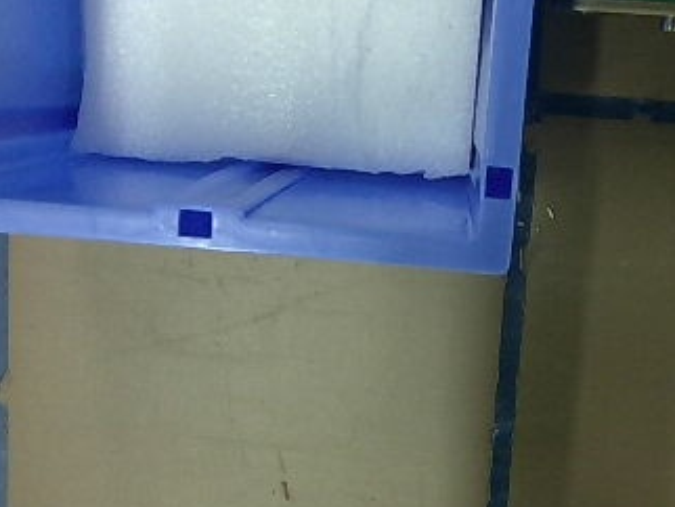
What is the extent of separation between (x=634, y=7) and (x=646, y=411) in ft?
0.65

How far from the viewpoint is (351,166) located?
16.37 inches

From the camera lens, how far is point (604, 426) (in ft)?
1.49

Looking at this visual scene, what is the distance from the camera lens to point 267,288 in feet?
1.51

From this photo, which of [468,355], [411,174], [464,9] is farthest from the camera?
[468,355]

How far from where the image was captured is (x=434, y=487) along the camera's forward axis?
47.0cm

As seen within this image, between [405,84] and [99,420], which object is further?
[99,420]

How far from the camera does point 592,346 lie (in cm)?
44.9

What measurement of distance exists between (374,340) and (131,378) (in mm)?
116

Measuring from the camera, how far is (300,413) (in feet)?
1.54

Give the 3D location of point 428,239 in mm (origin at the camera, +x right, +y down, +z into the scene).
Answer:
(29, -4, 312)

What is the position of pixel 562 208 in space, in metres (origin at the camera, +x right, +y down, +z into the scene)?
(0.104, -0.021, 0.440)

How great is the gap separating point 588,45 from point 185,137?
0.593ft

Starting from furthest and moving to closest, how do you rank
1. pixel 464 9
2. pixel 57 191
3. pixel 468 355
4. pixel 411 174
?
pixel 468 355
pixel 411 174
pixel 464 9
pixel 57 191

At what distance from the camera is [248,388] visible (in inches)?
18.54

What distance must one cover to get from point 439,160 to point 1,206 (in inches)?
6.80

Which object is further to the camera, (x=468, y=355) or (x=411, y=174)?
(x=468, y=355)

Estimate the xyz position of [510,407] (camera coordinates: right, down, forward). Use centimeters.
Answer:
(8.2, 7.4, 45.9)

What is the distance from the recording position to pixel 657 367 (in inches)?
17.62

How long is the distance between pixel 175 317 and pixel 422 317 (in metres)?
0.12

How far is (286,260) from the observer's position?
45.8 cm

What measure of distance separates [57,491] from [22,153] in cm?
18.3

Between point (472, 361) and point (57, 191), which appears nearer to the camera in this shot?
point (57, 191)
